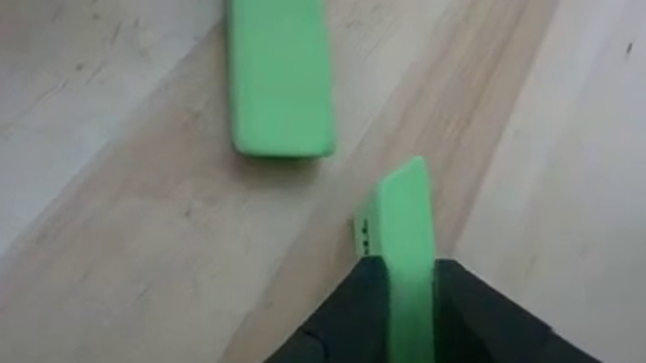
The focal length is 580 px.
> Can you tell how far point (519, 32) is from the camera? No need to be exact.
16 centimeters.
> Where along the depth axis is the loose stick at (275, 50), counting from the camera? No need to be exact.
13 centimeters.
> point (268, 130) vs point (455, 139), which is further away
Point (455, 139).
> How far into the scene is point (146, 15), counting from the camera? No need to be exact.
13 centimeters.
> Is point (310, 30) more distant from the camera than 10 centimeters? Yes or no?
Yes.
> distance from camera to point (245, 158)? No need to be exact.
13 centimeters.
